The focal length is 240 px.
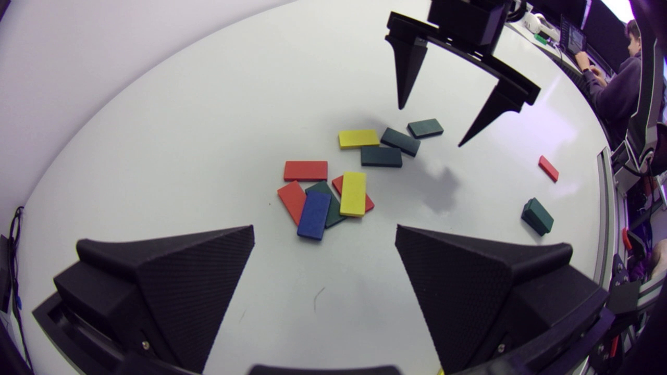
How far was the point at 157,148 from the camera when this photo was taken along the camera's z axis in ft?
0.850

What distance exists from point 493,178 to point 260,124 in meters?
0.283

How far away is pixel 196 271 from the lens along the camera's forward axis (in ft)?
0.206

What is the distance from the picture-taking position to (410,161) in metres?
0.238

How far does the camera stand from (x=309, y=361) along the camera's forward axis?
13.9 centimetres

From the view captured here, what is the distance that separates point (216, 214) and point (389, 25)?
254mm

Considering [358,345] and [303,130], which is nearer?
[358,345]

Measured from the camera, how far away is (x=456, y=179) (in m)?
0.224

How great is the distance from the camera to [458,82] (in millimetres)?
323

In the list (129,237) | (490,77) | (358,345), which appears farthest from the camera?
(490,77)

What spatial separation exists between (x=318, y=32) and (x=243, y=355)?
1.672ft

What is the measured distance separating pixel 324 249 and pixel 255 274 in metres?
0.062

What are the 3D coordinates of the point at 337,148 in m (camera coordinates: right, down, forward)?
(0.015, -0.023, 0.250)

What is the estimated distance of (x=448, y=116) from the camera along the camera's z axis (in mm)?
277

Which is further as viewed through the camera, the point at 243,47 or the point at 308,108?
the point at 243,47

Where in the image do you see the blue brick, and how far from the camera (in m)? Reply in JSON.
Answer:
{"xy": [313, 214], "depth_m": 0.196}

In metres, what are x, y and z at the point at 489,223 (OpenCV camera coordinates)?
(0.169, 0.054, 0.194)

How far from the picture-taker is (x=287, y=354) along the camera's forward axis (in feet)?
0.464
